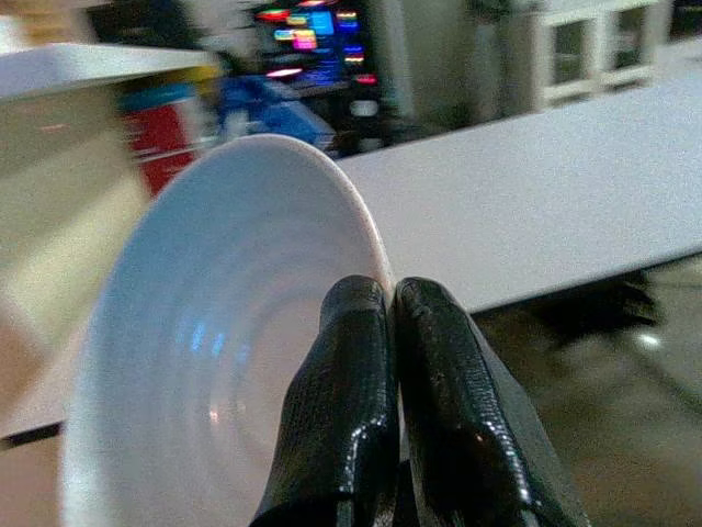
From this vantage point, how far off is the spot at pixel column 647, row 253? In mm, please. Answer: The camera is 427 millimetres from the spot at pixel column 647, row 253.
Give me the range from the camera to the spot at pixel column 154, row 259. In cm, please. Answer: Maybe 17.4 centimetres.
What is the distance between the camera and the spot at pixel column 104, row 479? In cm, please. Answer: I'd estimate 15.5 centimetres.
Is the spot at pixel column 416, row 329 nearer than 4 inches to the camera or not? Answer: yes
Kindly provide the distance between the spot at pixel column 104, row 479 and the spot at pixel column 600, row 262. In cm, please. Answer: It comes to 43.4 centimetres.
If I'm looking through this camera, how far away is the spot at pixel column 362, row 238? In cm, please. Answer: Depth: 10.5 centimetres.
